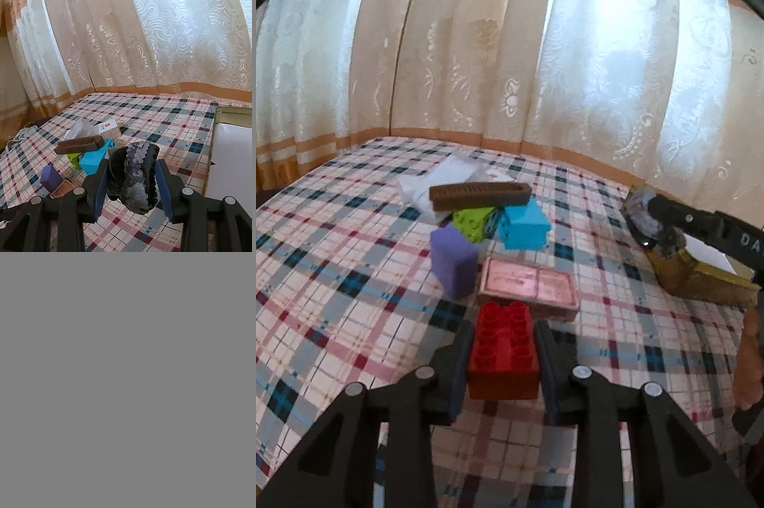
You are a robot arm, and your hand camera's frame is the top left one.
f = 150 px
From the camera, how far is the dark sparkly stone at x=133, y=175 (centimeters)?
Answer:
10.5 centimetres, roughly.
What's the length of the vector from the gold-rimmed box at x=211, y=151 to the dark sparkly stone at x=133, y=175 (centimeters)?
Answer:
Looks like 10.3 centimetres.
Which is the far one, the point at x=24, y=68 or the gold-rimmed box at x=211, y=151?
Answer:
The farther one is the point at x=24, y=68.
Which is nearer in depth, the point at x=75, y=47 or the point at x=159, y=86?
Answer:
The point at x=159, y=86 is closer.
